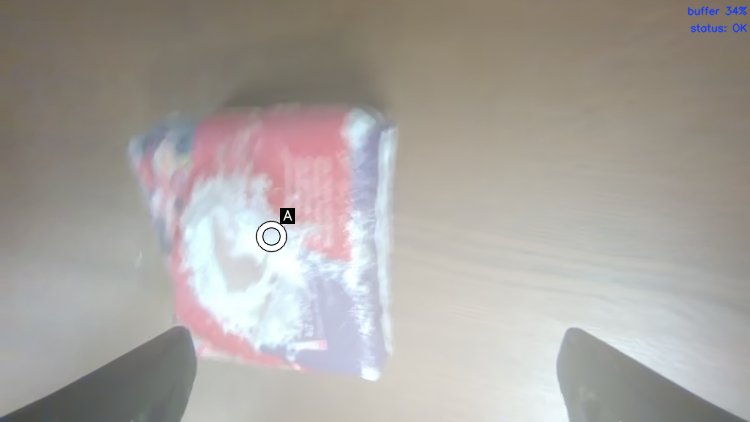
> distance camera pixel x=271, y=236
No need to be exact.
Roughly 16 centimetres from the viewpoint.
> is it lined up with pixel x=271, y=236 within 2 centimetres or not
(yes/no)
No
